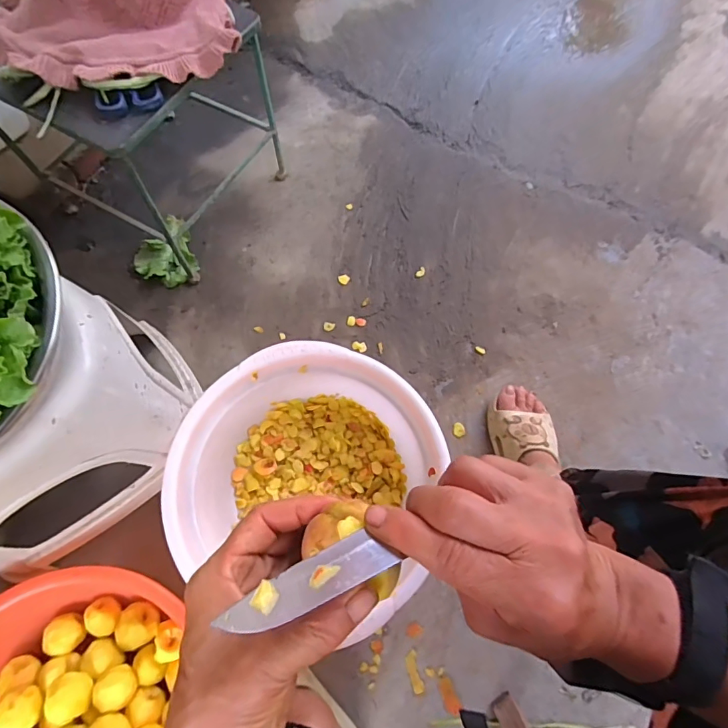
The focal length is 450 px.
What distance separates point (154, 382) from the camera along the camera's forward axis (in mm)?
561

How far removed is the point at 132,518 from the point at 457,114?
1.00 metres

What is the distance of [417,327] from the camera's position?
826 millimetres

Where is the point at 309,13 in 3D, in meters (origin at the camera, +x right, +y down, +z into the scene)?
(-0.127, -0.808, 1.044)

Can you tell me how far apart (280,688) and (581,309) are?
83.2cm

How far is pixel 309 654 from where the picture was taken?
211 millimetres

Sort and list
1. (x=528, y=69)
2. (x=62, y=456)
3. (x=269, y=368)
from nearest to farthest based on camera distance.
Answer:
(x=62, y=456)
(x=269, y=368)
(x=528, y=69)

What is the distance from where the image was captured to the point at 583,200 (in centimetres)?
94.4

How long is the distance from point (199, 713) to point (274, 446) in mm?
527

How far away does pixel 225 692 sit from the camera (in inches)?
8.09

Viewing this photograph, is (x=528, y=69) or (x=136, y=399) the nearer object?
(x=136, y=399)

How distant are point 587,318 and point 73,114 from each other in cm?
86.2

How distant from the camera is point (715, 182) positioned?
0.97m

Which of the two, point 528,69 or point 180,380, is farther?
point 528,69

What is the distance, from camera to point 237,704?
20.4cm

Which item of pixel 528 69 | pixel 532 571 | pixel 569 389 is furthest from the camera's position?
pixel 528 69

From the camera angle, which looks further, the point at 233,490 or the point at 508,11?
the point at 508,11

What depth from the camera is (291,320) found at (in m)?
0.82

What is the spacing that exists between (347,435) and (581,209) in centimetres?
67.6

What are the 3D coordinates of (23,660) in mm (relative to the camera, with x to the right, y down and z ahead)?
(-449, 391, 597)

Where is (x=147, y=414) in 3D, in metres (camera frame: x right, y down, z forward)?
(-0.258, 0.061, 0.540)

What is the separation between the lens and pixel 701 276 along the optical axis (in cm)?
89.0

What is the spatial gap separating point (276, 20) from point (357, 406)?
926 mm
